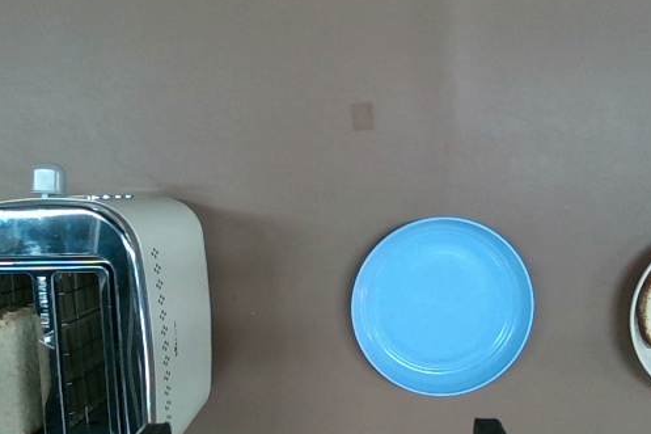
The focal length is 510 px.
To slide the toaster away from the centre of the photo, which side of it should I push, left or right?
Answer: Right.
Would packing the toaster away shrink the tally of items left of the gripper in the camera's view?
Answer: Yes.
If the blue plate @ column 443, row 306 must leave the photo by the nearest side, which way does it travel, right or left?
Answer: Right.
